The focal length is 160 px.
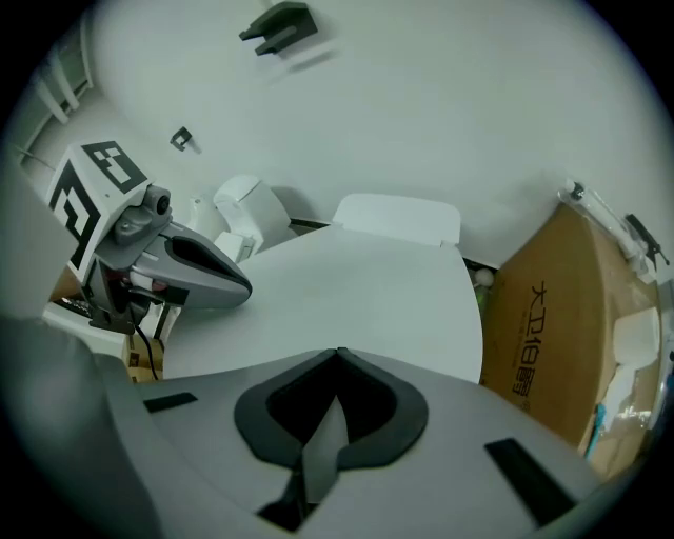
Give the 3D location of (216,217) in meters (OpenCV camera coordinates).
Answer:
(-1.159, -0.518, 1.266)

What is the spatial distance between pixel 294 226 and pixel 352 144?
0.920m

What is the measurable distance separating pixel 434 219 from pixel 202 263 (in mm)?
514

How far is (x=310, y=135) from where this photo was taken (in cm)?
49.7

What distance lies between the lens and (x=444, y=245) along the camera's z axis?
0.378 meters

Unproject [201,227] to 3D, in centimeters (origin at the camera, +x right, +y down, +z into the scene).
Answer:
(-123.8, -39.8, 116.6)

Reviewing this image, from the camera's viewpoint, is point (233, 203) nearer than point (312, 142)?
No

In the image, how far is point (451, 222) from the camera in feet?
1.264

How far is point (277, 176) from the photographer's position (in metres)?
0.808

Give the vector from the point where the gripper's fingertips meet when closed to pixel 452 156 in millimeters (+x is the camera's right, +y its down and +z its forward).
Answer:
(345, -394, 244)

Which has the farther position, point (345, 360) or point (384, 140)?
point (384, 140)

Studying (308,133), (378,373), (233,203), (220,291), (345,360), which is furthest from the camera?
(233,203)

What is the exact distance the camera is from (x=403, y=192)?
564mm

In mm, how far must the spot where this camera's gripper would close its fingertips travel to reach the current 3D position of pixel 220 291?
100

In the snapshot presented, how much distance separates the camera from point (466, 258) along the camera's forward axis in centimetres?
70.4

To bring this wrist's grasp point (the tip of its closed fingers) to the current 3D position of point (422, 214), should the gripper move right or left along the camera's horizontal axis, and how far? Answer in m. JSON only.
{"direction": "right", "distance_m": 0.257}

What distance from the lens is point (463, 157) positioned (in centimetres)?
33.2

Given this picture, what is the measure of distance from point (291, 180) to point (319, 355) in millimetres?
927

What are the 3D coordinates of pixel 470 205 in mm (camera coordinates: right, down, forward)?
(478, -238, 456)

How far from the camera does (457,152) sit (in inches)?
13.01

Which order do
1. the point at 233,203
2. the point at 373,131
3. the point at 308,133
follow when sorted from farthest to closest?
1. the point at 233,203
2. the point at 308,133
3. the point at 373,131

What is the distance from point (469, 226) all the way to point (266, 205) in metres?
0.918

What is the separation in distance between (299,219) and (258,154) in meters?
0.561

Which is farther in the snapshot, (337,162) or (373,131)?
(337,162)

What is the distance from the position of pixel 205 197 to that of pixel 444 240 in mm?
1821

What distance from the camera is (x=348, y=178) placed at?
2.073 feet

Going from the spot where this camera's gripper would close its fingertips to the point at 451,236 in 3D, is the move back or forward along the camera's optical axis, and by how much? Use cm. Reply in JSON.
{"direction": "forward", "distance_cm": 26.6}
